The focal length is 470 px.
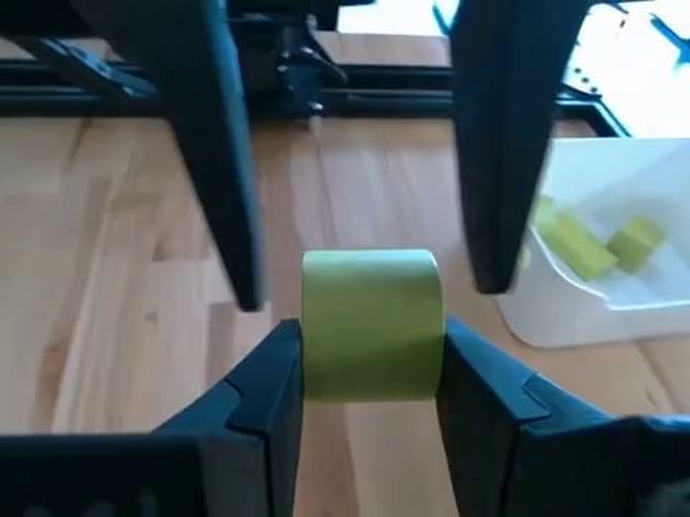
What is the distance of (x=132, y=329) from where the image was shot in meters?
0.311

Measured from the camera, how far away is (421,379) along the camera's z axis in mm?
96

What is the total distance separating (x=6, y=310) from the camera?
0.306m

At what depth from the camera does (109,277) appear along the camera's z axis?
0.335 meters

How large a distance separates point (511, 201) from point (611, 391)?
0.301 m

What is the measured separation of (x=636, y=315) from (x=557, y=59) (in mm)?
289

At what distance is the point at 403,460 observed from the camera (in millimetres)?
283

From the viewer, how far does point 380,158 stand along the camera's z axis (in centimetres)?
46.2

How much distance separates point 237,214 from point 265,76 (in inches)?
15.40

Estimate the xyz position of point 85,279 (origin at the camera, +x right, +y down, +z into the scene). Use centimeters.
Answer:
(-19.1, 1.5, 33.1)

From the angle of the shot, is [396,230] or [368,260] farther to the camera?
[396,230]

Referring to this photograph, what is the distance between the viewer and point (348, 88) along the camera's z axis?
50.7 centimetres

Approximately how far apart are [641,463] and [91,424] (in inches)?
11.75

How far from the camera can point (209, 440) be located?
4.1 cm

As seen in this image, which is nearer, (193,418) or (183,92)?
(193,418)

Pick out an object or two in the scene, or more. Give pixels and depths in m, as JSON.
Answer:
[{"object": "green block", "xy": [371, 323], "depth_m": 0.093}]

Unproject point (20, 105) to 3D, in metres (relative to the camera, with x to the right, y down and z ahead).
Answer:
(-0.314, -0.148, 0.431)

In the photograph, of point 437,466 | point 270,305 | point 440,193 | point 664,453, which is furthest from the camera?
point 440,193
